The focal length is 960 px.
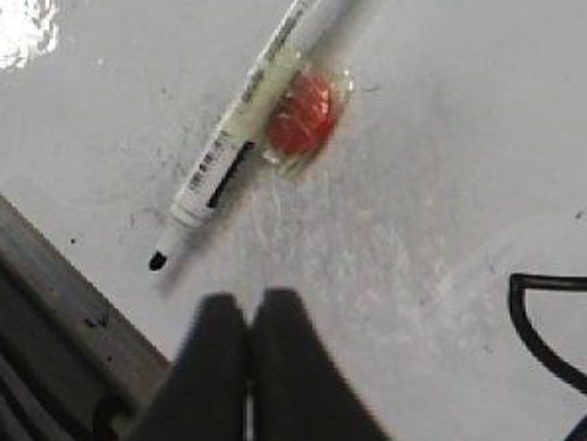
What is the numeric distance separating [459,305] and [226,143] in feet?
0.328

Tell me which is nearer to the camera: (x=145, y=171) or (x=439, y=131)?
(x=439, y=131)

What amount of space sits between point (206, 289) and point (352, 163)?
0.237 ft

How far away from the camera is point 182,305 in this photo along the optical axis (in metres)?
0.360

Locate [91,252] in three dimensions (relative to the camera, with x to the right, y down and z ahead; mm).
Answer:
(-82, 13, 396)

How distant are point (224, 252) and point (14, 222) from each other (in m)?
0.122

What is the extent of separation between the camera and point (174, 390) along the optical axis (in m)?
0.091

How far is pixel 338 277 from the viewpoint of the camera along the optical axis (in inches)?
12.77

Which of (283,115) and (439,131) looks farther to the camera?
(283,115)

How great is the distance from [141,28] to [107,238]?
95 millimetres

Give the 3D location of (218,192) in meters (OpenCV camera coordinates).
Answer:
(-0.027, -0.010, 0.348)

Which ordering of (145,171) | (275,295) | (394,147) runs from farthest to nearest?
(145,171) > (394,147) > (275,295)

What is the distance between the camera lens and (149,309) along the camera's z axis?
0.368 metres

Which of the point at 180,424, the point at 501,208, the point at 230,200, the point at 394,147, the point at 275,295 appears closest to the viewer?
the point at 180,424

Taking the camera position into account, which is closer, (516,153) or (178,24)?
(516,153)

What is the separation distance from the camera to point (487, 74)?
309 mm

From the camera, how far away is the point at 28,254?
415 millimetres

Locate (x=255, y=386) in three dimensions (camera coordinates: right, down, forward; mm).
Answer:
(-4, 15, 92)

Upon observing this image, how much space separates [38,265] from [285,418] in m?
0.340

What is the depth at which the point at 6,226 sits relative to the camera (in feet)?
1.406

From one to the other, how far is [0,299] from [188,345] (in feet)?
1.683

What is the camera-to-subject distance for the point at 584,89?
28.8cm

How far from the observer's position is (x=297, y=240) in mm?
339
